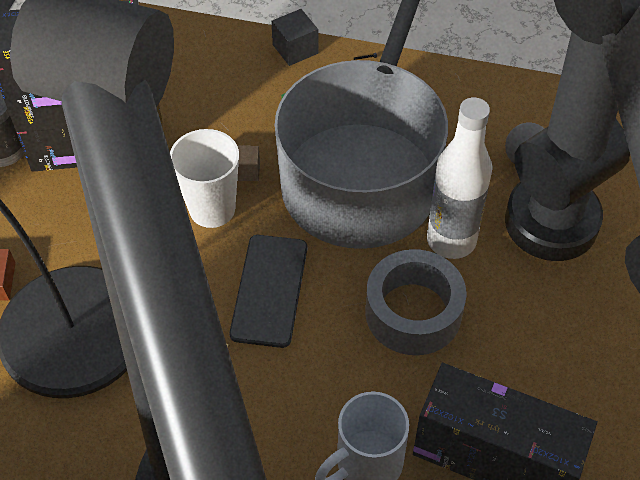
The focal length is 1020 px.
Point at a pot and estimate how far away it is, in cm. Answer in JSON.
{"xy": [361, 147], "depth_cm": 130.3}
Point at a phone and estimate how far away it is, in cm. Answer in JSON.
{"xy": [269, 291], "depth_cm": 117.8}
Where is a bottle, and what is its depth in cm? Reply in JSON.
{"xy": [461, 185], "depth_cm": 109.7}
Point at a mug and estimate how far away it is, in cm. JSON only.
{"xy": [369, 434], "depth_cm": 108.2}
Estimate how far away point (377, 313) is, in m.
1.114
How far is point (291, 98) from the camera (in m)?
1.221
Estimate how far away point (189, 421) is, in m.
0.504
